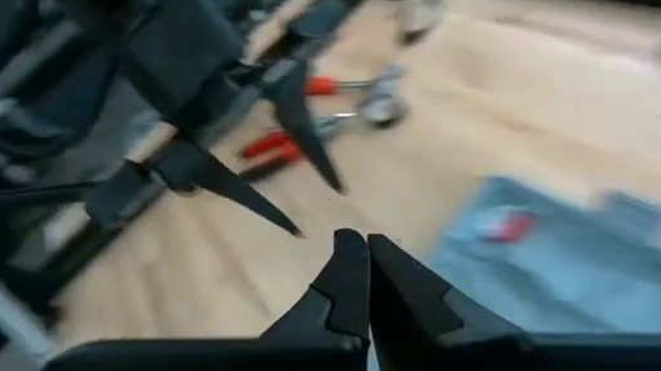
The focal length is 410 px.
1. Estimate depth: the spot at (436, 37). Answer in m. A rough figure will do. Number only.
0.50
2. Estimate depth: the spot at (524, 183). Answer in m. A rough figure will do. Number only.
0.34
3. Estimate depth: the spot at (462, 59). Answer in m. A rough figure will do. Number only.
0.46
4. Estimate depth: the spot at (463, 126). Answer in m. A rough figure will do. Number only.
0.41
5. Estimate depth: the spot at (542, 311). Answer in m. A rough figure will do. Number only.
0.28
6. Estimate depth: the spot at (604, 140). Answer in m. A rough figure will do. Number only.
0.33
